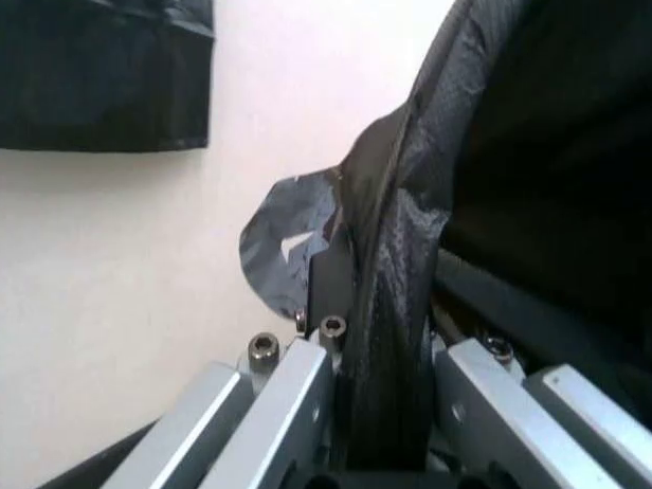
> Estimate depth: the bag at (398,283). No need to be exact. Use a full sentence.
The camera sees the bag at (398,283) at a depth of 9 centimeters.
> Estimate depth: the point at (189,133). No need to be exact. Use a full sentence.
The camera sees the point at (189,133) at a depth of 45 centimeters.
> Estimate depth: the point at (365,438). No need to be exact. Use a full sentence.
The camera sees the point at (365,438) at a depth of 9 centimeters.
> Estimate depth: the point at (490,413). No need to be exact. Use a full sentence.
The camera sees the point at (490,413) at a depth of 7 centimeters.
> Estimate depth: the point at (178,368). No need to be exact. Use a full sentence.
The camera sees the point at (178,368) at a depth of 56 centimeters.
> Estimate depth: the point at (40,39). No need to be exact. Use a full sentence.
The camera sees the point at (40,39) at a depth of 31 centimeters.
